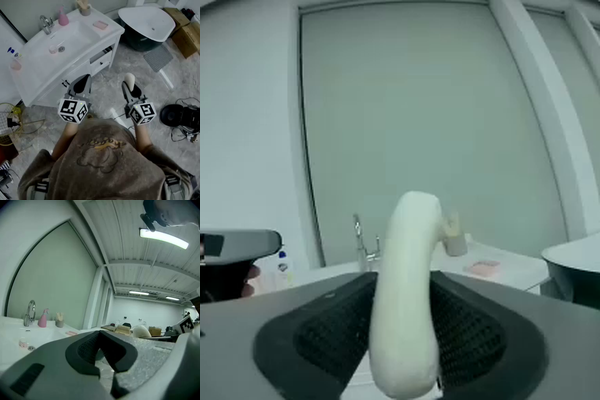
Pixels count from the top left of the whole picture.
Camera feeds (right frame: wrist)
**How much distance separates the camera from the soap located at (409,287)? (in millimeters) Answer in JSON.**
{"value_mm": 98}

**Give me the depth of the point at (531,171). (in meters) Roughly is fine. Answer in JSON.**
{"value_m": 1.23}

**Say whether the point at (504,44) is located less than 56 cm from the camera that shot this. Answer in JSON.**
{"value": false}

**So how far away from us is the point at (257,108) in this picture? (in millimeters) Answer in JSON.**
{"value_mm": 912}

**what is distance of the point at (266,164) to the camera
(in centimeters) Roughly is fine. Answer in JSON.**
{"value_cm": 90}

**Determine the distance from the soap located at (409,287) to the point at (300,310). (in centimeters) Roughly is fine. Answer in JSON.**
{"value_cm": 5}

